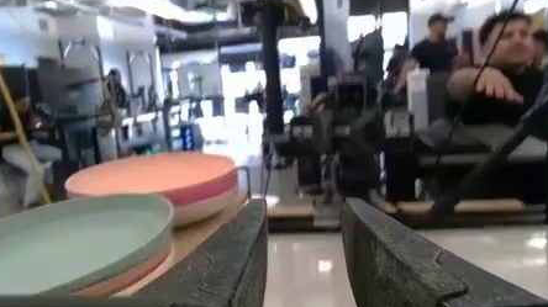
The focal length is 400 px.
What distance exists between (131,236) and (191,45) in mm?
5202

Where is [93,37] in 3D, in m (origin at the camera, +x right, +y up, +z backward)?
(-2.366, 1.517, -5.167)

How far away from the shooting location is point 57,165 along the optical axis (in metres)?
3.805

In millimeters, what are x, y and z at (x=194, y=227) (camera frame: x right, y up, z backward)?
(-85, -79, -424)

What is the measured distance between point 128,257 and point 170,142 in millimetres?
5045

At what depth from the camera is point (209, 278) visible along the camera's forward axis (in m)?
0.064

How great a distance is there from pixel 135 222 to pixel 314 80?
3.596ft

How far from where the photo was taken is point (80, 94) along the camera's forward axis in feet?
13.688

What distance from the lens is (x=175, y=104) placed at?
5141 mm

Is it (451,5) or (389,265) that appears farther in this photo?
(451,5)

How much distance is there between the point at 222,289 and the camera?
6.1cm

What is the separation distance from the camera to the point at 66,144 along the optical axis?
3902mm

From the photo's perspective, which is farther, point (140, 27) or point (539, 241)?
point (140, 27)

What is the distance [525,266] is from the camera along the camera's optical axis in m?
0.584

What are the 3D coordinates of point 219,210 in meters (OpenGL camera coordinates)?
(-0.061, -0.063, -0.440)

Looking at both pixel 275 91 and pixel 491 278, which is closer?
pixel 491 278

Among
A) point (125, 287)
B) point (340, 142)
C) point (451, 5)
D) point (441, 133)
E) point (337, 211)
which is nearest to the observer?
point (125, 287)

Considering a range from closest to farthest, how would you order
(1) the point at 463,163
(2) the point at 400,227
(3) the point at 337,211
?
(2) the point at 400,227, (3) the point at 337,211, (1) the point at 463,163

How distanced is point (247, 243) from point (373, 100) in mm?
568

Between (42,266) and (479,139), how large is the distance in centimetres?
114.0

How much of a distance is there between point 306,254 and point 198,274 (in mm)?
643

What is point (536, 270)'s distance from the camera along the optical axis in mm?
570

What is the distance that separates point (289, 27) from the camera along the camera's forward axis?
1238 mm
